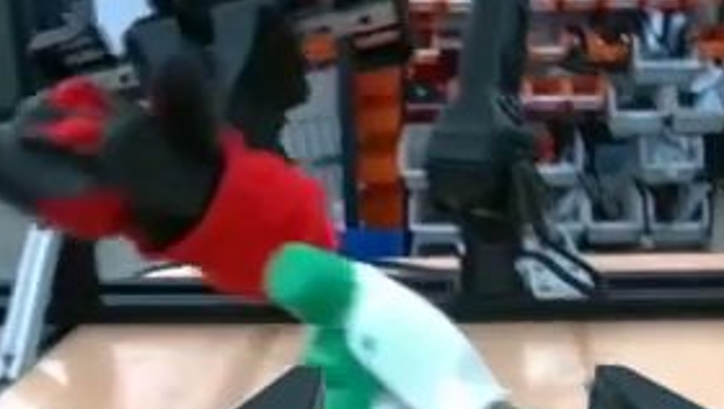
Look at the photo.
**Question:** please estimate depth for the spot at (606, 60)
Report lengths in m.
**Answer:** The image puts the spot at (606, 60) at a depth of 2.14 m.

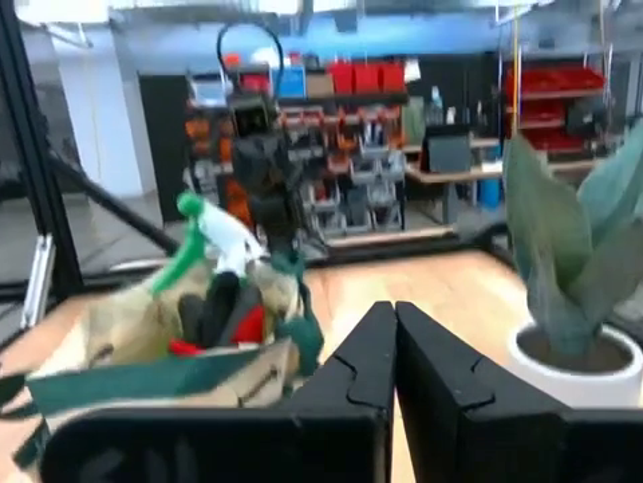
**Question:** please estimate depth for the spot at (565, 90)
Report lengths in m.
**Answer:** The image puts the spot at (565, 90) at a depth of 4.32 m.

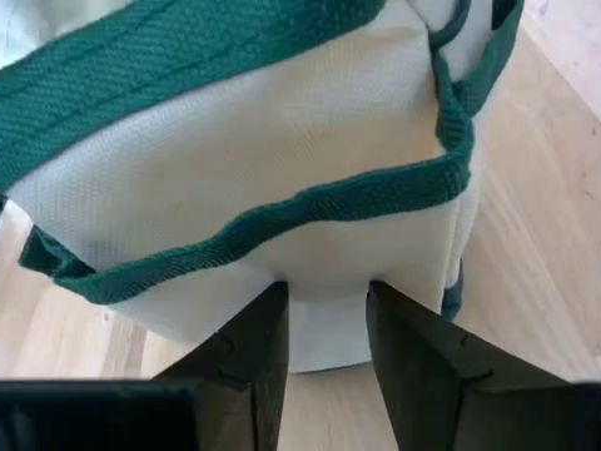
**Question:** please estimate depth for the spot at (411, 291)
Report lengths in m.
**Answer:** The image puts the spot at (411, 291) at a depth of 0.11 m.

